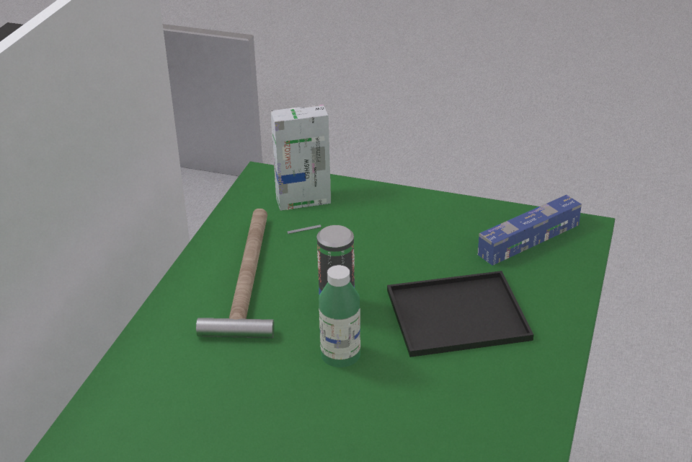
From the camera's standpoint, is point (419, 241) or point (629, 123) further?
point (629, 123)

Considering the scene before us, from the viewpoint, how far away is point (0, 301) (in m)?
1.496

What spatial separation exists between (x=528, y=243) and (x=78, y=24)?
775 millimetres

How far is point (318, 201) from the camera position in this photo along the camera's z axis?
1.803 meters

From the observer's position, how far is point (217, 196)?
332.3 centimetres

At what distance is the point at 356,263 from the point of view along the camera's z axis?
167.0cm

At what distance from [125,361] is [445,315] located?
18.45 inches

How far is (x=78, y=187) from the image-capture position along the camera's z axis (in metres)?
1.652

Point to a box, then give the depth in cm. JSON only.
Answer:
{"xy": [528, 229], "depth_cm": 166.9}

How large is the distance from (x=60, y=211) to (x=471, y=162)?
80.89 inches

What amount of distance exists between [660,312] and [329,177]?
1.391 metres

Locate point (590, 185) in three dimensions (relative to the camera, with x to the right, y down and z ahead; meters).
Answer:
(0.776, -0.143, 3.339)

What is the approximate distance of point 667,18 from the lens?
438.6 cm

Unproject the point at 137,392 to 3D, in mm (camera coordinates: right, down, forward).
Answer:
(-286, 221, 1436)

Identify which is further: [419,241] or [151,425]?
[419,241]

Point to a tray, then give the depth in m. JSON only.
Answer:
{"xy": [458, 313], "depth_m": 1.558}

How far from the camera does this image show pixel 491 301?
158.0 centimetres

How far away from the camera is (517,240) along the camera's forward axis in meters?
1.665

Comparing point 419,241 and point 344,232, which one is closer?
point 344,232
